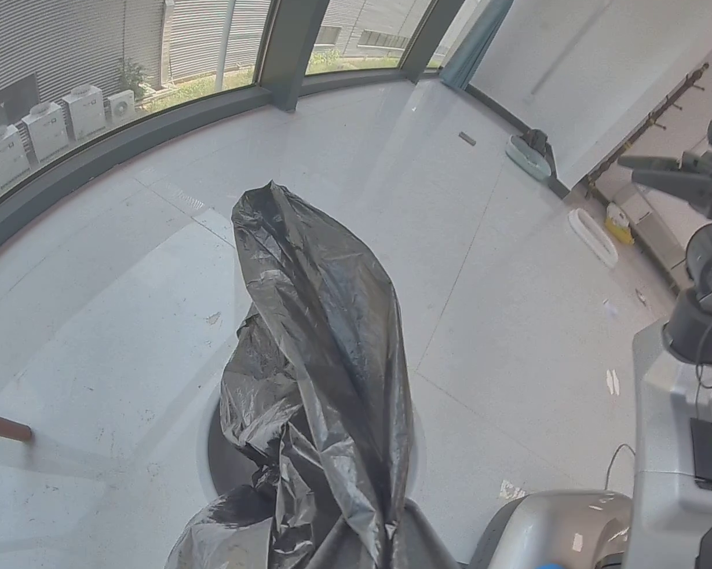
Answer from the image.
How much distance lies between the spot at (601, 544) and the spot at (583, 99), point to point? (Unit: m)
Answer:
2.714 metres
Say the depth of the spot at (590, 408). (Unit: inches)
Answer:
29.9 inches
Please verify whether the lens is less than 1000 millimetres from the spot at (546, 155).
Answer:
no
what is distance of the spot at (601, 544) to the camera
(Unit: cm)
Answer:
24.3 centimetres
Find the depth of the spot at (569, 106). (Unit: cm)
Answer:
185.4 centimetres
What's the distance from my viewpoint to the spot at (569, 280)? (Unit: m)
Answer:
1.134 metres
